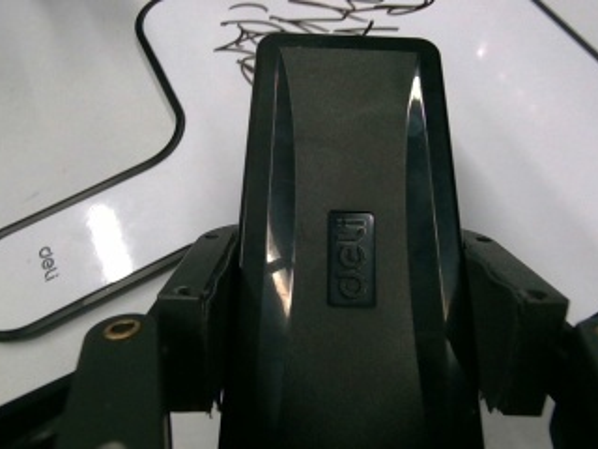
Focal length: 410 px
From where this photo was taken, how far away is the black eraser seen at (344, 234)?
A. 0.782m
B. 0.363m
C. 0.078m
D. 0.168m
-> C
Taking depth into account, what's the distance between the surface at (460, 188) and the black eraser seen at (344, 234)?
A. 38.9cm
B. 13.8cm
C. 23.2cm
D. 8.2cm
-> D
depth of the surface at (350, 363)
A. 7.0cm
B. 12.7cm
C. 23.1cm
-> A
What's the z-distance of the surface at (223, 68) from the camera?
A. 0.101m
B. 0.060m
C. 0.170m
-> C
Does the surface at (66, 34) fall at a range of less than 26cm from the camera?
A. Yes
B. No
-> A
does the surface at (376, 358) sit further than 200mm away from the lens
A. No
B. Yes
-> A
